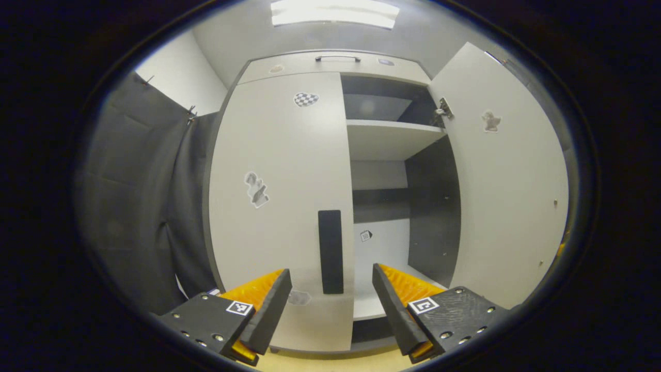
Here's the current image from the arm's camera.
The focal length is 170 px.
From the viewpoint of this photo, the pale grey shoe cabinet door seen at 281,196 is 0.252 m away.
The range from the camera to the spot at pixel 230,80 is 1.493 m.
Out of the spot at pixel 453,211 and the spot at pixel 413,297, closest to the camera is the spot at pixel 413,297.
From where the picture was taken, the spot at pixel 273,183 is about 0.255 m away.
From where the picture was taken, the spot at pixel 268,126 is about 0.271 m away.
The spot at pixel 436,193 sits 0.365 m from the camera.
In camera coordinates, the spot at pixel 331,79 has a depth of 0.293 m.
